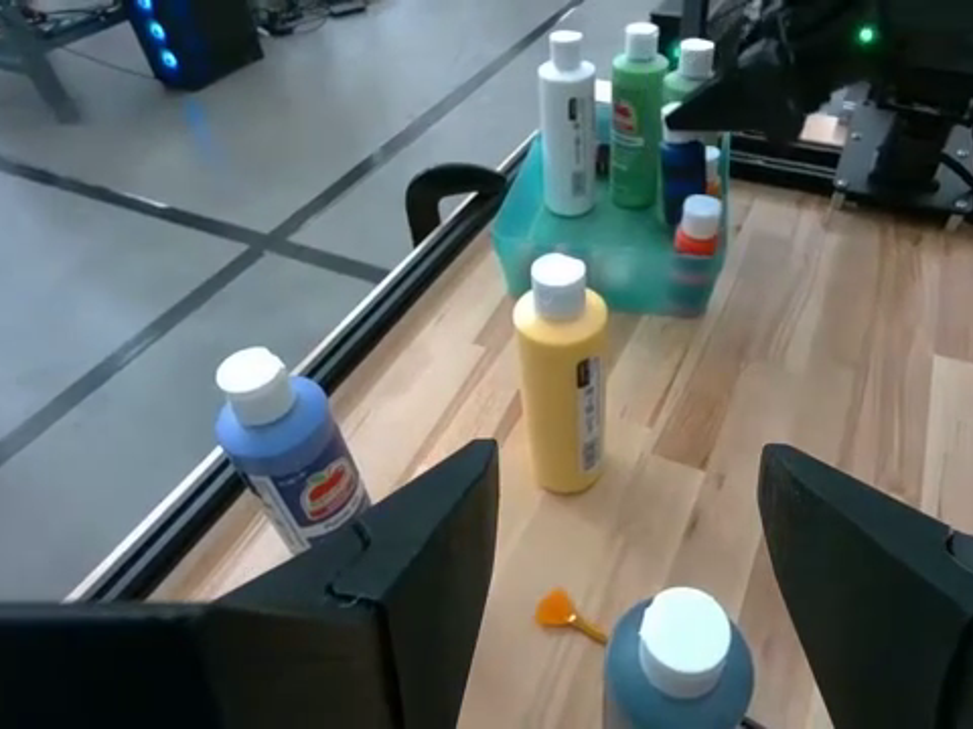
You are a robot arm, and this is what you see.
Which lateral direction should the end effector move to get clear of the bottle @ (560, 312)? Right.
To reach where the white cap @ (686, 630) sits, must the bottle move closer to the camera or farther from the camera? Closer.
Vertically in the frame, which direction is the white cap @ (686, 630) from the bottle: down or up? Down.
